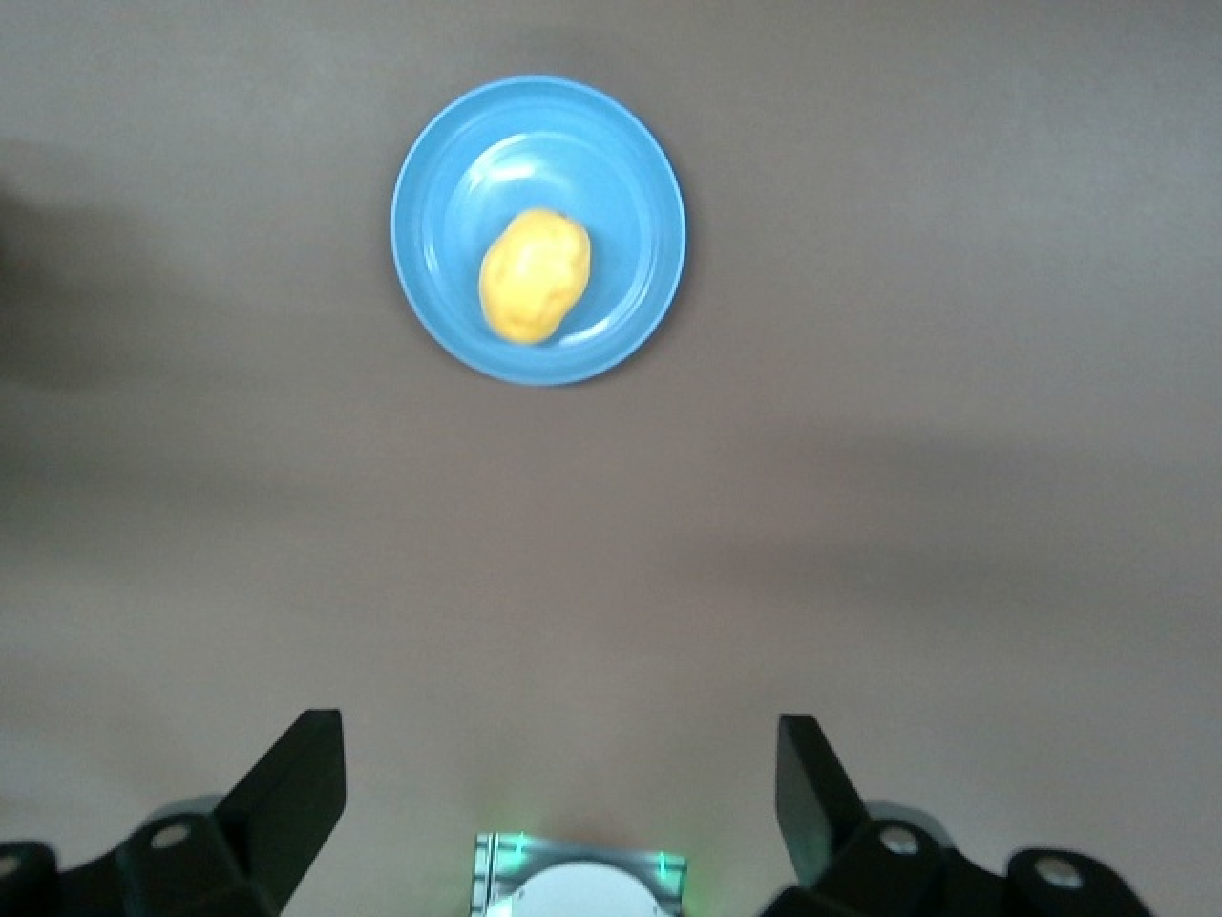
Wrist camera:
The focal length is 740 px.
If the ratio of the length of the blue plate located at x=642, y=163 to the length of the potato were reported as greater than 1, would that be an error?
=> no
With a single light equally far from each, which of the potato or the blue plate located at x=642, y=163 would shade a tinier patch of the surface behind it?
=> the potato
